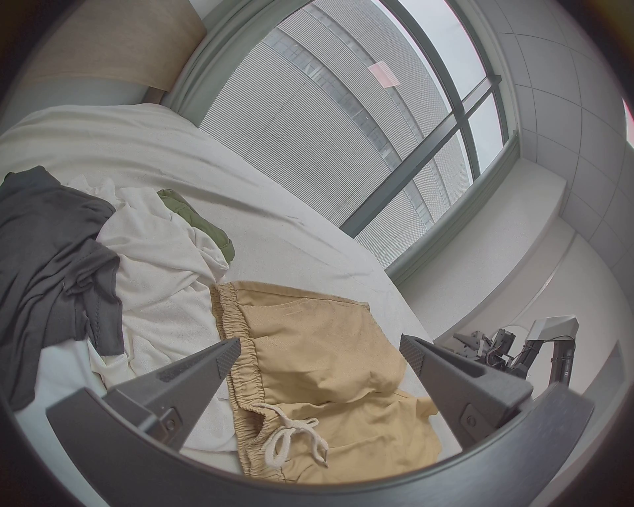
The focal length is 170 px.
Operator: Which one is less deep in the scene, point (303,403) or point (244,211)?
Robot: point (303,403)
Operator: please estimate depth for point (391,165)
Robot: 125.5 cm
Operator: Need the farther of point (334,310) and point (324,174) from the camera.
Robot: point (324,174)
Operator: Tell me the distance between the camera and point (247,342).
Robot: 16.0 cm
Operator: Quick sanity check: point (296,403) more than 30 cm out from the camera? True or false?
Robot: false
